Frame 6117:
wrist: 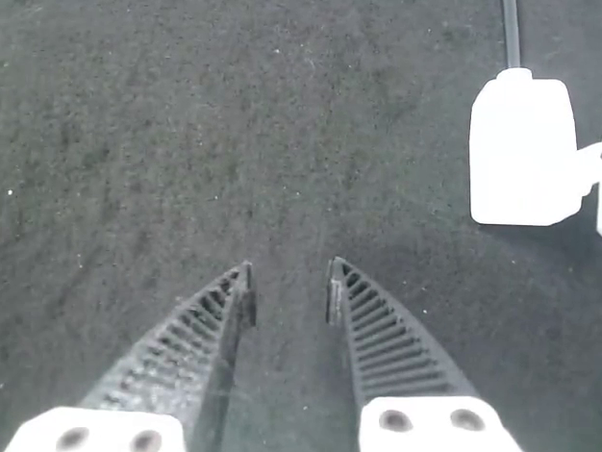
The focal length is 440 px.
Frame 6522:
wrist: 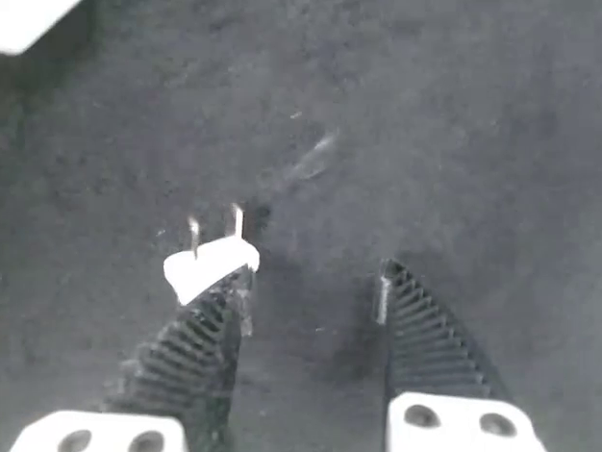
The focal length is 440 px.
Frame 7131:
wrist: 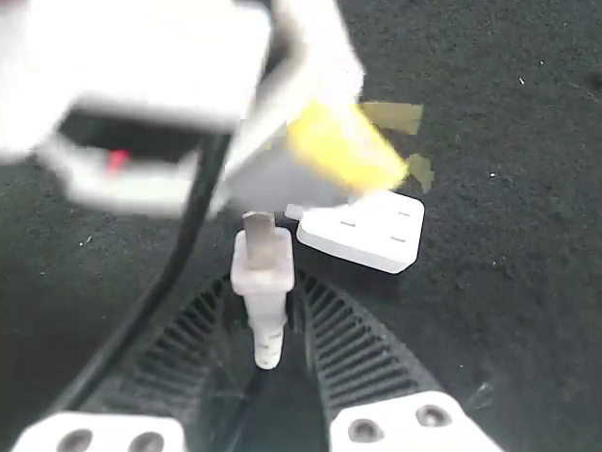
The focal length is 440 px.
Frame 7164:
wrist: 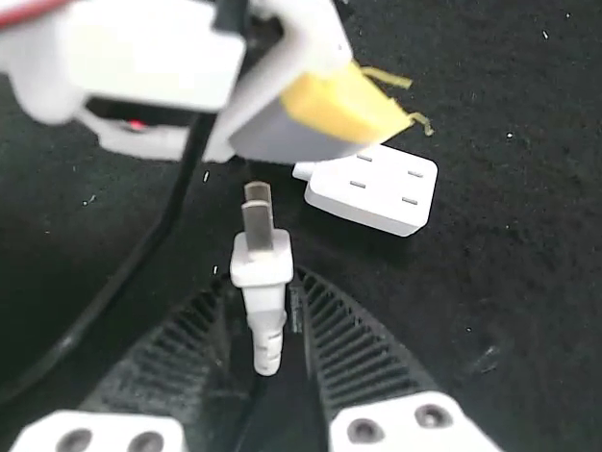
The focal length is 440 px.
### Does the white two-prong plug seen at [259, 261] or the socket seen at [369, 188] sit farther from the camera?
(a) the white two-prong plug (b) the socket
(b) the socket

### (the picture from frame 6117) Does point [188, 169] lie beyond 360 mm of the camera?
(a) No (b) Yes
(a) No

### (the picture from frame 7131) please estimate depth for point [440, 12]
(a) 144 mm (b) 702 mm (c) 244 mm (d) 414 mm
(c) 244 mm

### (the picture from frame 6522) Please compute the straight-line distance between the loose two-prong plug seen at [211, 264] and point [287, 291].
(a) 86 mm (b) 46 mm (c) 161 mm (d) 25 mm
(d) 25 mm

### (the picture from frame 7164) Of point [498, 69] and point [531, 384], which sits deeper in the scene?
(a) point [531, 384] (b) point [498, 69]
(b) point [498, 69]

